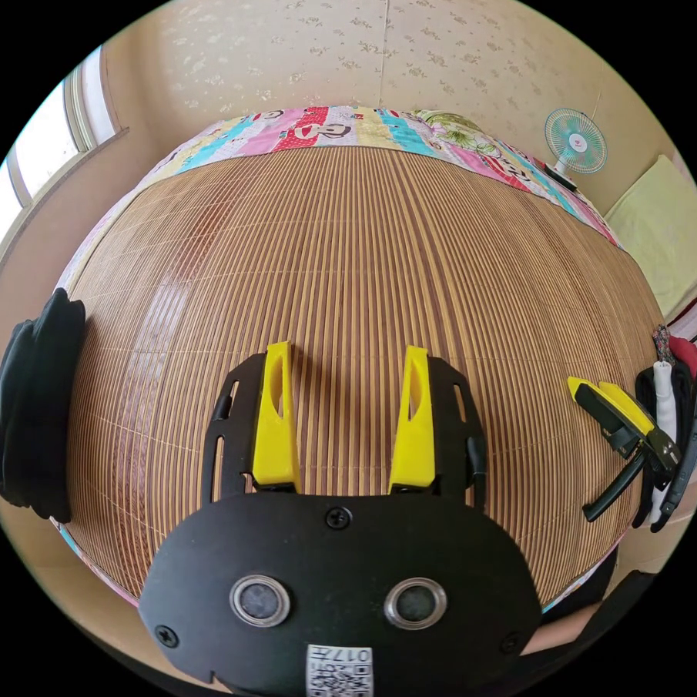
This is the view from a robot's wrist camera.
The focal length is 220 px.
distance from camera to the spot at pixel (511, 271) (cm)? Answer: Roughly 22.4 cm.
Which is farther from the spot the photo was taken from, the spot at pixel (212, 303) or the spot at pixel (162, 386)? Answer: The spot at pixel (212, 303) is deeper.
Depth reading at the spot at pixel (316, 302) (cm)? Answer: I'd estimate 18.7 cm.
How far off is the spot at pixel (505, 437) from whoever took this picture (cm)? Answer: 14.3 cm from the camera.
